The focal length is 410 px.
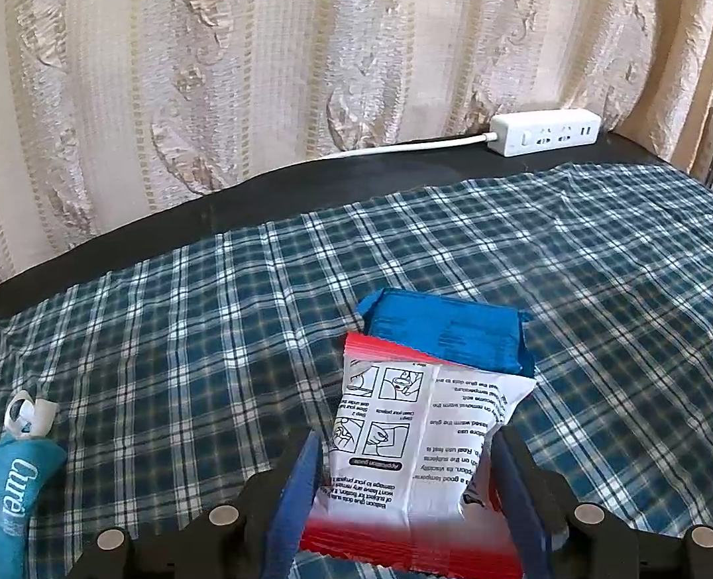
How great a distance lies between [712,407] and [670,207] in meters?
0.28

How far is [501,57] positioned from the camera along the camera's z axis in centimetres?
38.5

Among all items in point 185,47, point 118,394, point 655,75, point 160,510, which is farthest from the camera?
point 655,75

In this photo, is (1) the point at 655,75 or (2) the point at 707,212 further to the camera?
(1) the point at 655,75

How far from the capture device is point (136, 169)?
1.120 feet

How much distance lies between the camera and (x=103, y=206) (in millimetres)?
345

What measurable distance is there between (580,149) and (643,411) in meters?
0.40

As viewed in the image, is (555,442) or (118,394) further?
(118,394)

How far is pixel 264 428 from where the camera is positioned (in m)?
0.19

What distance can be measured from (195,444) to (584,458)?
0.638ft

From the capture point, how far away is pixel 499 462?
0.09m

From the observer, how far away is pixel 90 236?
0.35 meters

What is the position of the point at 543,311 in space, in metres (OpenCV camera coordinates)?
(0.117, 0.012, 0.239)

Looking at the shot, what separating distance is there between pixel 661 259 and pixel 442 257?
191mm

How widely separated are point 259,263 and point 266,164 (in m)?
0.15

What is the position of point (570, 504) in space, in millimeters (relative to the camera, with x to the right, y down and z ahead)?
(45, 45, 69)

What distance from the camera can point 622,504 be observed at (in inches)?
5.48

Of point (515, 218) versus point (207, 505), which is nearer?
point (207, 505)

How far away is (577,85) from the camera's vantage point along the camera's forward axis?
1.395ft

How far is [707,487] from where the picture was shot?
132mm

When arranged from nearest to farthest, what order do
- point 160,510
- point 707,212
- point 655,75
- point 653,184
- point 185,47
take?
1. point 160,510
2. point 185,47
3. point 707,212
4. point 653,184
5. point 655,75

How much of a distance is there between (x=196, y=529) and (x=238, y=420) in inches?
5.22

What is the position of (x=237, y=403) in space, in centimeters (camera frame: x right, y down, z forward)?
(-6.5, 5.9, 20.6)
